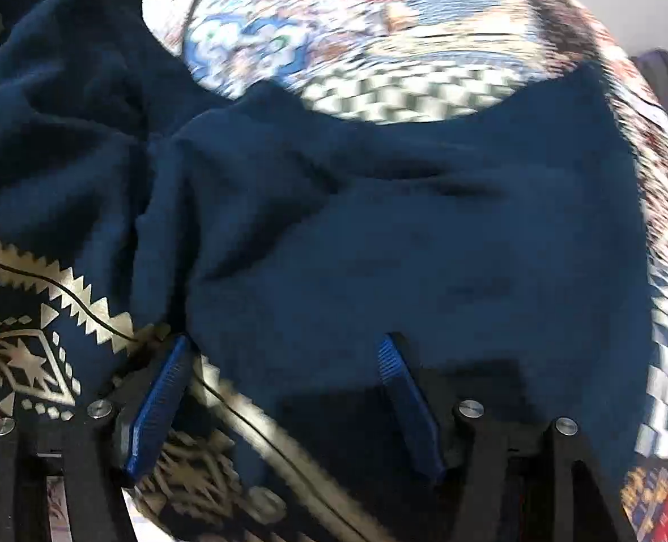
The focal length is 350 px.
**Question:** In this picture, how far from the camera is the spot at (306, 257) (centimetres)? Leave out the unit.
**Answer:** 13.1

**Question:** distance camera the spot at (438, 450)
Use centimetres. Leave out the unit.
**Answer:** 7.0

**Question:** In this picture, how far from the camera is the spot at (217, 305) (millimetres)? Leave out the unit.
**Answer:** 120

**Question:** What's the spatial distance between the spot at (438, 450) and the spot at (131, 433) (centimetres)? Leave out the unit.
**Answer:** 7.0

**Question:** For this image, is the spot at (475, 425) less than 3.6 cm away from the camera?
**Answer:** No.

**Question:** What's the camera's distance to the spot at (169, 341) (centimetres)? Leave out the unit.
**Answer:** 10.2

